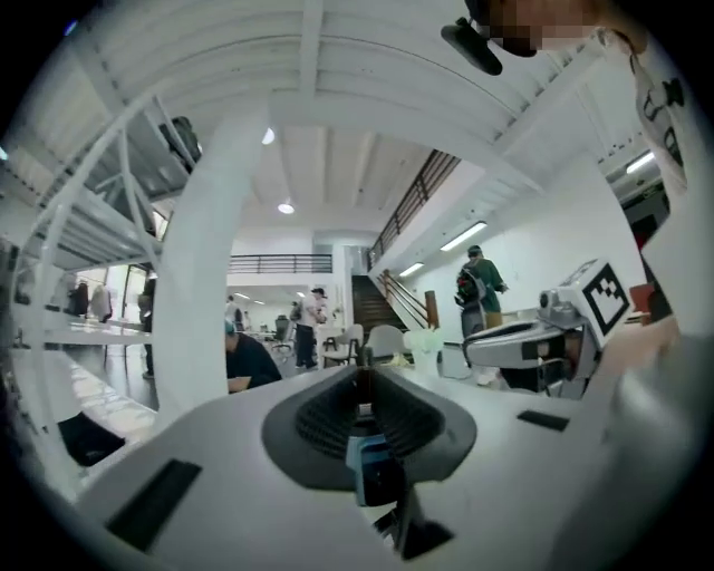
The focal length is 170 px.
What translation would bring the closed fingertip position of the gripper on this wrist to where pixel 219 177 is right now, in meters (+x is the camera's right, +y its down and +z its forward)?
(-0.685, -0.561, 0.471)

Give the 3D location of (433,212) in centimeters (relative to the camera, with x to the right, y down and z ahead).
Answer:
(125.0, -124.7, 267.1)

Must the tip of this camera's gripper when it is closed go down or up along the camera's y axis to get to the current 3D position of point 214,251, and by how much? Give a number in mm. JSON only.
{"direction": "up", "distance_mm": 196}

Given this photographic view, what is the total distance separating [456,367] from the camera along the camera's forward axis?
231.1cm

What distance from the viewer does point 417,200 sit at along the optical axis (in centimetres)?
328.4

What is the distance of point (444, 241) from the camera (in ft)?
12.124

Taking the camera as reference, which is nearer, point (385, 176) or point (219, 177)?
point (219, 177)

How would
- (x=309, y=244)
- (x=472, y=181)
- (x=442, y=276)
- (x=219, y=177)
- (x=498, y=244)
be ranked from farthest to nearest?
1. (x=309, y=244)
2. (x=442, y=276)
3. (x=498, y=244)
4. (x=472, y=181)
5. (x=219, y=177)

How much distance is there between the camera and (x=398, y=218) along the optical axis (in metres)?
4.215

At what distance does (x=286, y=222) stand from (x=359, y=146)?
148.27 inches

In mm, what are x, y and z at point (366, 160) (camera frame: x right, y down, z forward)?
(157, -3846, 4526)

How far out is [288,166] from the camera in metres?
4.543

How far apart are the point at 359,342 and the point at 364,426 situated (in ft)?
6.192

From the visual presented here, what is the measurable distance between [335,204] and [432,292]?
5.552 metres

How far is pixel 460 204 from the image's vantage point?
2220 mm

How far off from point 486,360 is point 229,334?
1424mm

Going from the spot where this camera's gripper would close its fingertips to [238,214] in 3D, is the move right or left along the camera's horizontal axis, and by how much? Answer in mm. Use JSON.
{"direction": "left", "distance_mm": 682}

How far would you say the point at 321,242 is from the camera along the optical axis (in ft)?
20.912

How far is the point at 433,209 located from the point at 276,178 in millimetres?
5155

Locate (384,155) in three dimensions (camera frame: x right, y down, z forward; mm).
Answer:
(701, -3940, 4402)

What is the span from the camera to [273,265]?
18.538 feet

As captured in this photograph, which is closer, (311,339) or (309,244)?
(311,339)

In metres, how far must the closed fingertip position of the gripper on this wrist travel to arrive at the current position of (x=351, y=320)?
2.433

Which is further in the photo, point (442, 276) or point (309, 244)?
point (309, 244)

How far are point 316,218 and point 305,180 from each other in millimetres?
1501

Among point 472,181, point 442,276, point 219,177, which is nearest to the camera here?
point 219,177

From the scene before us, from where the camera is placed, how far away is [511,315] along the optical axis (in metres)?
2.097
